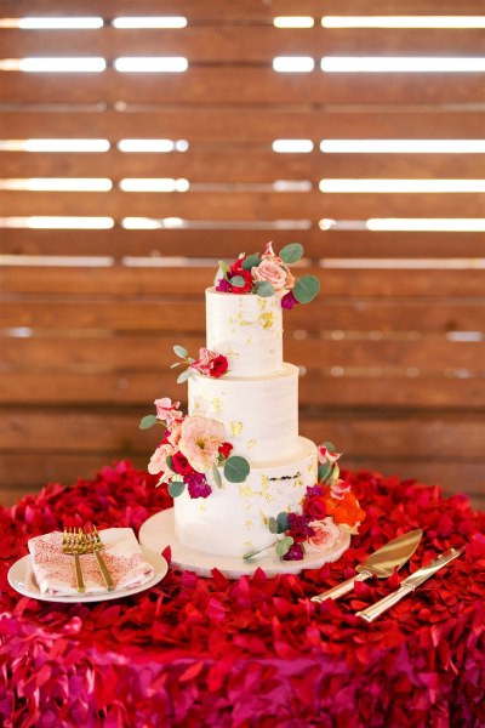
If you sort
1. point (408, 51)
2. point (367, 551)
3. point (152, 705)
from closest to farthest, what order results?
point (152, 705) < point (367, 551) < point (408, 51)

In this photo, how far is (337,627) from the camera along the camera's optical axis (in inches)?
64.2

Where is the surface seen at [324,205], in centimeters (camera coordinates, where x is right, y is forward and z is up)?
(31, 343, 60)

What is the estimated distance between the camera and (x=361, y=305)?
349 cm

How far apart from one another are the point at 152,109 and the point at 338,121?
702 mm

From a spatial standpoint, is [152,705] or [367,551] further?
[367,551]

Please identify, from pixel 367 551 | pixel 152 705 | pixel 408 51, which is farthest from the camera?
pixel 408 51

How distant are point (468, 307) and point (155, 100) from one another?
4.65 ft

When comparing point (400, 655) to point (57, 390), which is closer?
point (400, 655)

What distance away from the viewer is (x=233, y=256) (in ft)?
11.5

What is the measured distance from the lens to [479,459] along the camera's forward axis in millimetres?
3566

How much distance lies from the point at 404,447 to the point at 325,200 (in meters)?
1.00

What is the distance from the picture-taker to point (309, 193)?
3.44 metres

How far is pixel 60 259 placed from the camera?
140 inches

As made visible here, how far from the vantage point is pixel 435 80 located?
334 centimetres

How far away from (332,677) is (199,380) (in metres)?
0.66

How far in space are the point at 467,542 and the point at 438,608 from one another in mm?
353

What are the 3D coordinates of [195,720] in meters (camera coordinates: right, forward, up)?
(-0.08, 1.57, -0.62)

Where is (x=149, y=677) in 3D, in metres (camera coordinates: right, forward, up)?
(-0.16, 1.56, -0.54)

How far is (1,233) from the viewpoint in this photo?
3.53 metres

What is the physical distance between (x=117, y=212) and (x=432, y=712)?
235 centimetres

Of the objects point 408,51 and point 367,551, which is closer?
point 367,551

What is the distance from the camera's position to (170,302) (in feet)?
11.5
